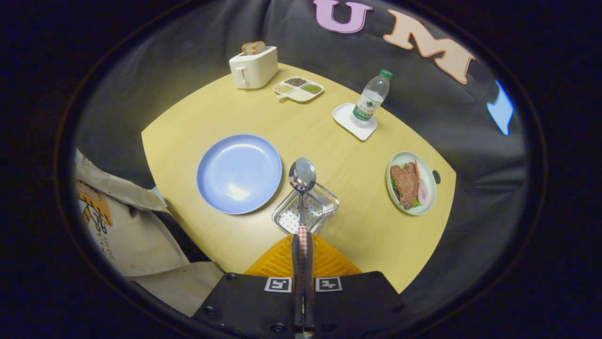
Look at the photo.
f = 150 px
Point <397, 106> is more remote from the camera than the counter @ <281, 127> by 8.0cm.
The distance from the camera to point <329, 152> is 39.9cm.
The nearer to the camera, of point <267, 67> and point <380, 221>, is point <380, 221>.
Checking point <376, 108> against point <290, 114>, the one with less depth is point <376, 108>.
